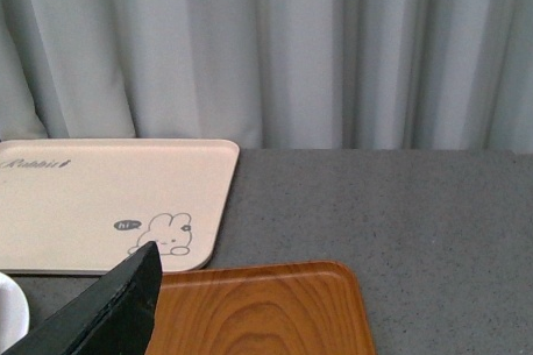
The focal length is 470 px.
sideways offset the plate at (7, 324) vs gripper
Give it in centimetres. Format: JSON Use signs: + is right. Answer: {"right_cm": -27.0}
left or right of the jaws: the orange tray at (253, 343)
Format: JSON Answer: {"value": "left"}
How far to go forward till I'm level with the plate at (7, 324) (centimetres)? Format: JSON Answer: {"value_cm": 19.5}
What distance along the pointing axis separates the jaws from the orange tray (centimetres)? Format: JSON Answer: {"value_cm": 18.9}
